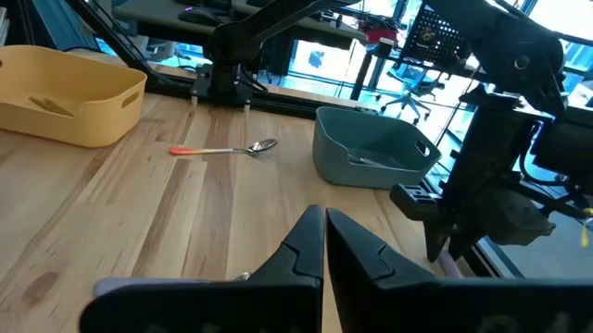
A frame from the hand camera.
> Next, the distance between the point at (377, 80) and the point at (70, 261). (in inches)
About 145 in.
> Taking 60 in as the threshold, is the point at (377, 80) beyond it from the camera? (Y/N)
Y.
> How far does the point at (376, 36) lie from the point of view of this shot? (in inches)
About 92 in.
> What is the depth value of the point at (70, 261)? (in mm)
About 279 mm.
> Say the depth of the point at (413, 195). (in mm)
About 355 mm.
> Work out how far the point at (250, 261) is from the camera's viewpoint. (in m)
About 0.33 m.
